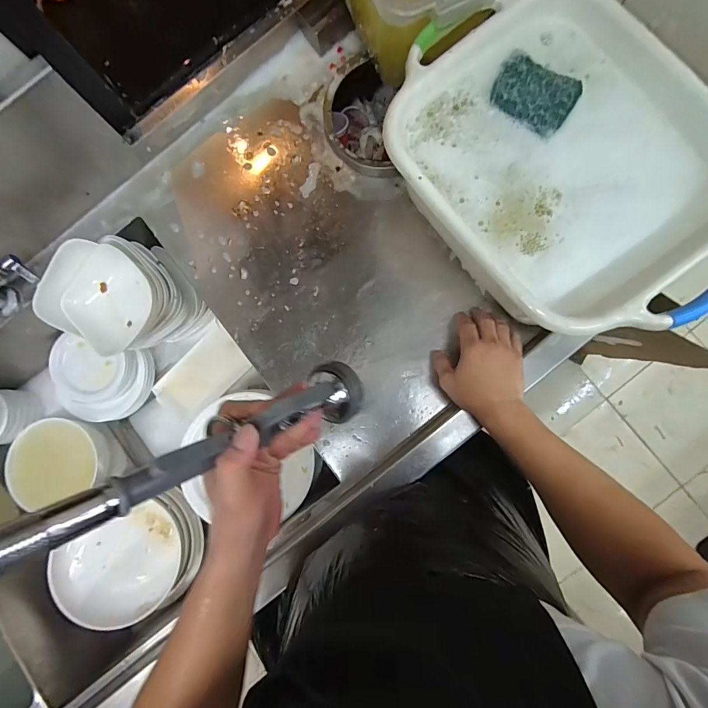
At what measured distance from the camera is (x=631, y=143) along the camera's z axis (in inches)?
17.74

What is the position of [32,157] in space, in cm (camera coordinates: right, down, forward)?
(-49.2, -30.2, 56.7)

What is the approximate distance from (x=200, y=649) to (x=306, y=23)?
0.84 m

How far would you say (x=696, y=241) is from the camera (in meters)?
0.41

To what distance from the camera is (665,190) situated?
1.445 feet

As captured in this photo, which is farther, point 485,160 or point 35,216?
point 35,216

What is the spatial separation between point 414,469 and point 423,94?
1.583ft

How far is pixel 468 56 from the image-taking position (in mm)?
460

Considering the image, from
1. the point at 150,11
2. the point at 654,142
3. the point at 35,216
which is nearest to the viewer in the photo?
the point at 654,142

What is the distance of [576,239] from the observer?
17.80 inches

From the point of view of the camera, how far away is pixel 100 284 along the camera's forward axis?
0.60 metres

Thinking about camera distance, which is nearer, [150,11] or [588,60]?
[588,60]

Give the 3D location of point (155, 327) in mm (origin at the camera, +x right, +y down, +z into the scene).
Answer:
(-333, -44, 620)

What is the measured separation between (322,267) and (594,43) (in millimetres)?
447

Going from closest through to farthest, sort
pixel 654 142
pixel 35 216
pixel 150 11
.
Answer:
pixel 654 142 → pixel 35 216 → pixel 150 11

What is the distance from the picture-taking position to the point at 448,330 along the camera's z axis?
57.4 cm

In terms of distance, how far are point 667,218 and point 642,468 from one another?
3.867 ft

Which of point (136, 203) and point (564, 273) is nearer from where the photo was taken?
point (564, 273)

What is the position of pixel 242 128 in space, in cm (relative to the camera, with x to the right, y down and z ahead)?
(-18.7, -37.9, 62.1)

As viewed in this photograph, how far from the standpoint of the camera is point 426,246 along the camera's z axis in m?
0.58

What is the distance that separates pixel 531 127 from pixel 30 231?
2.539ft

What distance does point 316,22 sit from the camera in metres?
0.60

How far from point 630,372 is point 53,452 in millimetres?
1638
